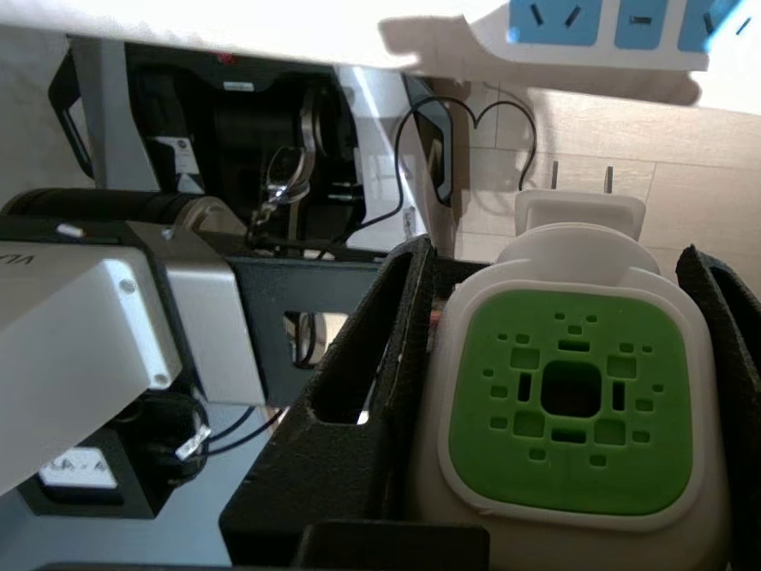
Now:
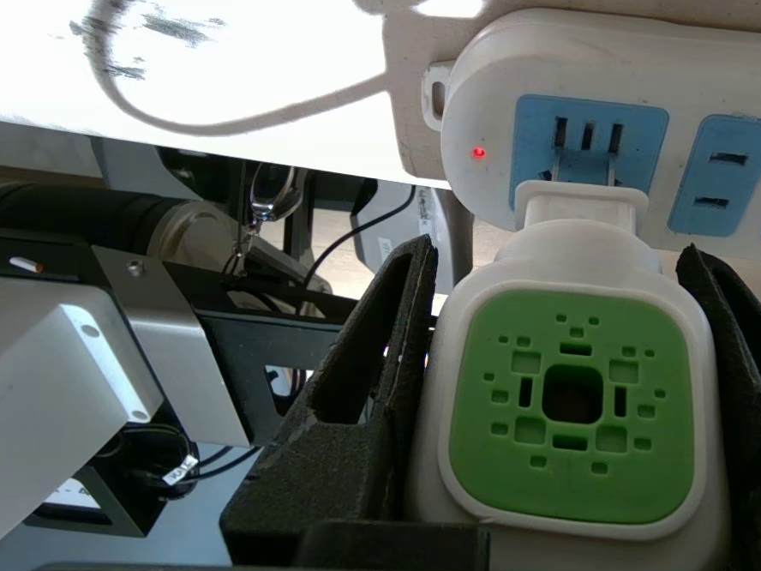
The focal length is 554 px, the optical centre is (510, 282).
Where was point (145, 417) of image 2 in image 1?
[166, 382]
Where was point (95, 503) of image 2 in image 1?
[110, 480]
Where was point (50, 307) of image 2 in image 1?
[94, 262]
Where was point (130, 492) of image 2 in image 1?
[144, 468]
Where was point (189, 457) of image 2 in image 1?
[202, 428]
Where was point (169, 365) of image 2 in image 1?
[197, 316]
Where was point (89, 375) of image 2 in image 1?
[121, 331]
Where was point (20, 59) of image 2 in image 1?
out of view
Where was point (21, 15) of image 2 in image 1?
out of view
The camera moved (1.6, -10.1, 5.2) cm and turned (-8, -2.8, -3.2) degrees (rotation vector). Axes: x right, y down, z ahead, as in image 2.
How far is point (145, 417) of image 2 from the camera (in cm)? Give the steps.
In image 1: (166, 382)
Lens distortion: small
Corrected for the turn = (166, 382) rotated by (8, 2.8, 3.2) degrees = (204, 284)
Shift in y = 284 - 417 = -133 px
Pixels from centre = 284 - 282 = 2 px
Depth = (focal length · move down - pixels from centre · move ahead) / shift = (554 · (-10.1) - 2 · 5.2) / (-133) = (-5595.4 - 10.4) / (-133) = -5605.8 / (-133) = 42.1 cm
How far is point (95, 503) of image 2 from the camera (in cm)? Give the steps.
In image 1: (110, 480)
Lens distortion: too large to triangulate
Estimated depth ≈ 45.5 cm
